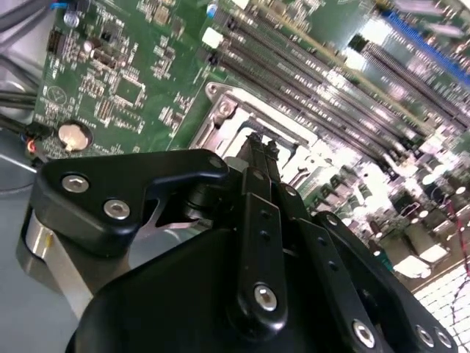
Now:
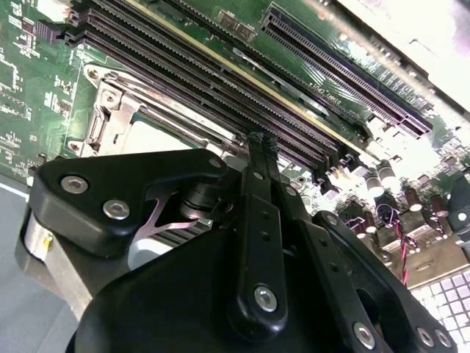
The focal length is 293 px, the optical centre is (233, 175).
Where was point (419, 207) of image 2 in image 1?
[463, 189]
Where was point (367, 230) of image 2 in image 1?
[420, 214]
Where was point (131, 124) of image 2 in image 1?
[238, 131]
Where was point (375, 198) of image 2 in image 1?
[425, 186]
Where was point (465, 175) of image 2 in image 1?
out of view
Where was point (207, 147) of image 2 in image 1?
[297, 148]
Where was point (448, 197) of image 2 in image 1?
out of view
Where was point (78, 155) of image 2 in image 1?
hidden
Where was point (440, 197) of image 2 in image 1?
out of view
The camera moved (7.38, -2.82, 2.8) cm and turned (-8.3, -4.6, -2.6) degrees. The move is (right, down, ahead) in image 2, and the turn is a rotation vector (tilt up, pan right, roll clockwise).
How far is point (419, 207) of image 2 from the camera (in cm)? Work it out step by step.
Same point in image 1: (463, 189)
Lens distortion: small
Without the rotation = (463, 189) rotated by (8.3, 4.6, 2.6) degrees = (504, 158)
Shift in x = 504 − 419 = 85 px
Pixels from centre = 504 − 233 = 271 px
Depth = (focal length × move right − pixels from centre × move ahead) / shift = (293 × 7.38 − 271 × 2.8) / 85 = (2162.34 − 758.8) / 85 = 1403.54 / 85 = 16.5 cm
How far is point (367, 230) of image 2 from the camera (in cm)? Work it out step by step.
Same point in image 1: (420, 214)
Lens distortion: small
Without the rotation = (420, 214) rotated by (8.3, 4.6, 2.6) degrees = (451, 182)
Shift in x = 451 − 367 = 84 px
Pixels from centre = 451 − 233 = 218 px
Depth = (focal length × move right − pixels from centre × move ahead) / shift = (293 × 7.38 − 218 × 2.8) / 84 = (2162.34 − 610.4) / 84 = 1551.94 / 84 = 18.5 cm
